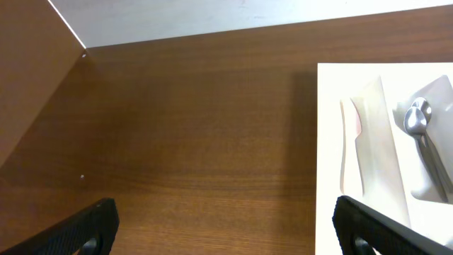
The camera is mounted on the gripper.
Work out how far left or right the spoon near (415, 121) is from the claw. Report lengths in cm. right by 28.2
How far forward until the jaws are level with the spoon near (415, 121)? Report lengths in cm. Number only. 23.9
